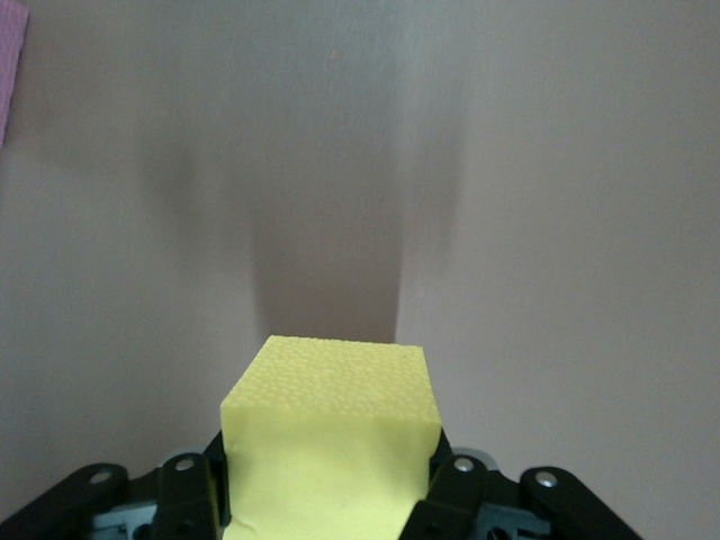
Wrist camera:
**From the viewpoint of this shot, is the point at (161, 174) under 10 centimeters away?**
No

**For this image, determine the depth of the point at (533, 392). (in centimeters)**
About 23.2 centimeters

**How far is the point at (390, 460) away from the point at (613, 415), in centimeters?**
About 17.8 centimeters

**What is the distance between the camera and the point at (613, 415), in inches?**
About 9.3 inches

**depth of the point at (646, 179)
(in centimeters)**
About 21.1 centimeters

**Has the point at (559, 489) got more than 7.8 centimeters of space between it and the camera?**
Yes

